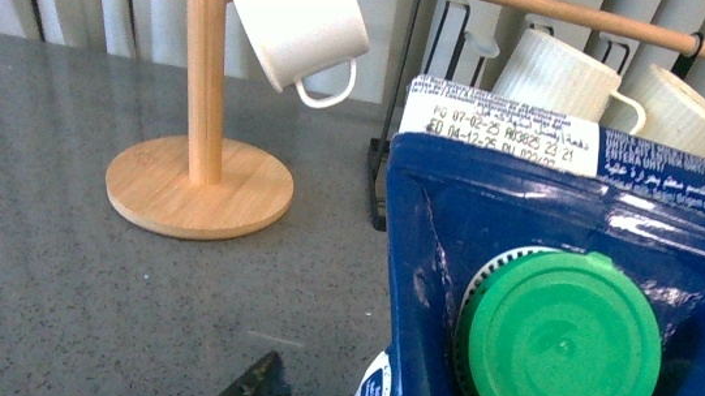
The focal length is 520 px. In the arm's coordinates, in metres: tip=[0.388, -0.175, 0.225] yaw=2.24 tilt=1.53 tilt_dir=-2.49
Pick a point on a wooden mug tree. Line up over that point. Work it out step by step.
Wooden mug tree: at (194, 127)
Going straight down, the gripper lands at: (462, 359)
Offset right in the picture: about -0.140 m
Offset up in the picture: about 0.269 m
Picture right, in the arm's axes = (cos(yaw), sin(yaw)) = (cos(2.24), sin(2.24)) = (-0.620, 0.784)
Picture up, in the arm's axes = (-sin(yaw), cos(yaw)) = (-0.784, -0.620)
Move = offset right * picture right + offset up * picture up = -0.140 * (-0.620, 0.784) + 0.269 * (-0.784, -0.620) = (-0.124, -0.277) m
Target = tip + move = (0.388, -0.175) + (-0.124, -0.277) = (0.264, -0.452) m
Length of the move = sqrt((-0.124)^2 + (-0.277)^2) = 0.303 m
Lined up before moving (within 0.02 m)? 0.303 >= 0.02, so no
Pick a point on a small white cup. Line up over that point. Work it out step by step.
Small white cup: at (299, 18)
Going straight down, the gripper lands at: (462, 359)
Offset right in the picture: about -0.081 m
Offset up in the picture: about 0.258 m
Picture right, in the arm's axes = (cos(yaw), sin(yaw)) = (cos(2.24), sin(2.24)) = (-0.620, 0.784)
Picture up, in the arm's axes = (-sin(yaw), cos(yaw)) = (-0.784, -0.620)
Move = offset right * picture right + offset up * picture up = -0.081 * (-0.620, 0.784) + 0.258 * (-0.784, -0.620) = (-0.152, -0.223) m
Target = tip + move = (0.388, -0.175) + (-0.152, -0.223) = (0.236, -0.398) m
Length of the move = sqrt((-0.152)^2 + (-0.223)^2) = 0.270 m
Lined up before moving (within 0.02 m)? 0.270 >= 0.02, so no
